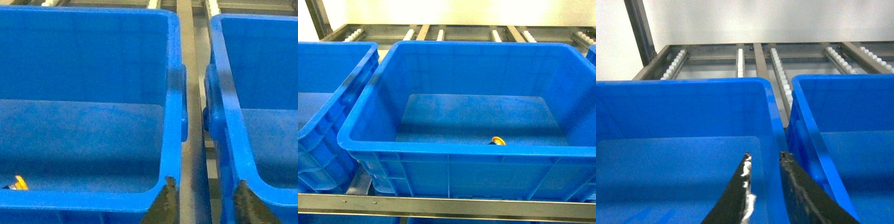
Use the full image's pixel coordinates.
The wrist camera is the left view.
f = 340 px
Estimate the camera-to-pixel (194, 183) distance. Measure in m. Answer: 0.424
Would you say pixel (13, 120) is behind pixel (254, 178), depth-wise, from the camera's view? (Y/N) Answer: Y.
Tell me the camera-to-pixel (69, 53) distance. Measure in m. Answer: 0.518
